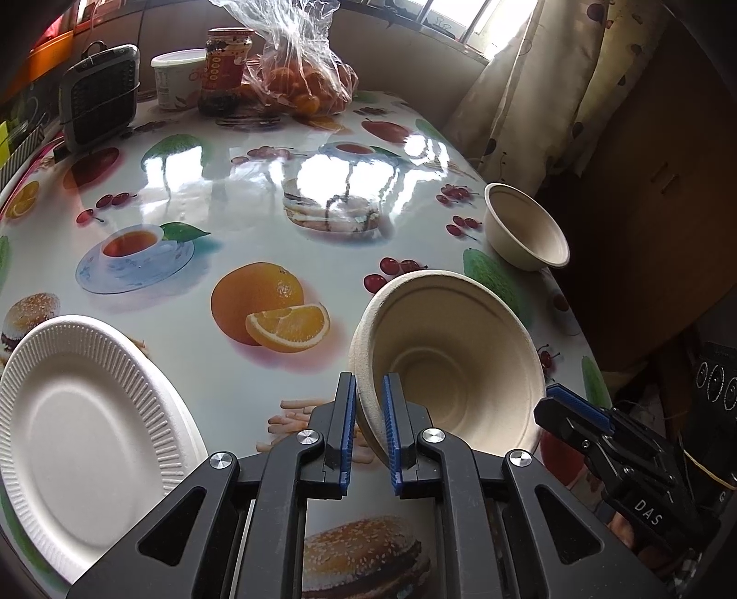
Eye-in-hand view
**Which object has the greater depth, the point at [554, 311] or the point at [215, 213]?**
point at [554, 311]

**Which object, the point at [523, 332] or the point at [377, 309], has more distance to the camera?**
point at [523, 332]

**I'd like the distance from the camera to the point at [362, 450]. Use mm. Just the number.**
156

**what is distance between the point at [215, 213] and the point at [403, 502]
Use mm. Just the number.**
258

**How far into the scene is the point at [384, 518], counting from the camera (mm)? Just the number.**
136

**Checking: how far is the point at [403, 502] from my camera right now (mm)? Just the number.**
145

